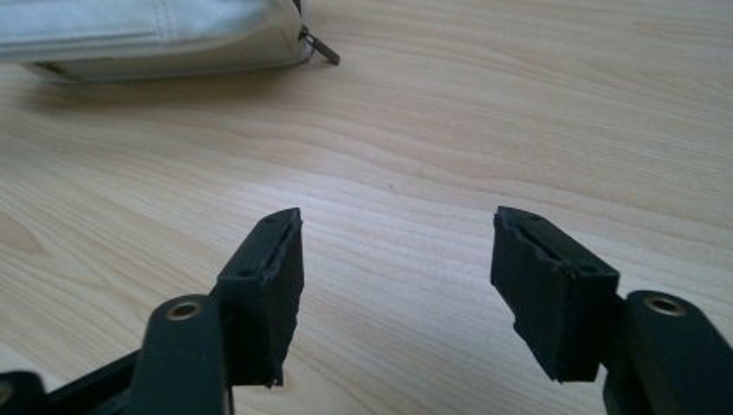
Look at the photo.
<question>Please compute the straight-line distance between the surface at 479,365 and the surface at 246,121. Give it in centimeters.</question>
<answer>It's about 18.7 cm.</answer>
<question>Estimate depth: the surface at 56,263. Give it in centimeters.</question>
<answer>Somewhere near 18.7 cm.</answer>
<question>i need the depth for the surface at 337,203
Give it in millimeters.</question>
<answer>I'd estimate 191 mm.</answer>
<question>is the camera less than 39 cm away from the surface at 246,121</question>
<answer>yes</answer>
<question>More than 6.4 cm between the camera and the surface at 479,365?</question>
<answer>yes</answer>
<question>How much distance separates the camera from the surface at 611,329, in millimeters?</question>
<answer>Estimated at 71 mm.</answer>
